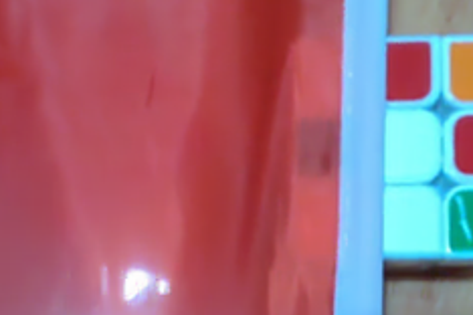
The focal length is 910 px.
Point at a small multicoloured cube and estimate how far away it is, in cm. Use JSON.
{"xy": [451, 73], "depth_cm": 22.2}
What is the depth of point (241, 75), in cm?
26.9
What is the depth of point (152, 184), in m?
0.276
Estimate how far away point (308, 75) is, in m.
0.227
